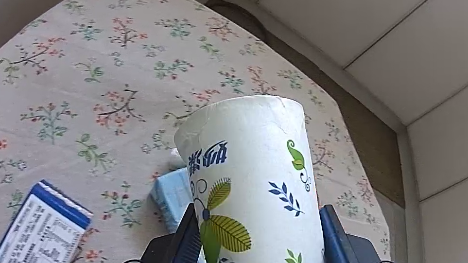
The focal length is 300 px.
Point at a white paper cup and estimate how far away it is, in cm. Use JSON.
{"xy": [257, 220], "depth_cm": 8.7}
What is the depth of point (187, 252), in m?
0.094
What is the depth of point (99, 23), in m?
0.315
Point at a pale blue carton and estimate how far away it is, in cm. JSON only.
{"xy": [172, 198], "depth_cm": 24.6}
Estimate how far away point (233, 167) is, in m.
0.093
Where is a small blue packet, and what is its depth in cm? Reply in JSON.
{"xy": [36, 242], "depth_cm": 16.9}
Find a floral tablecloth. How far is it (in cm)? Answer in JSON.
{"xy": [68, 94], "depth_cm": 25.4}
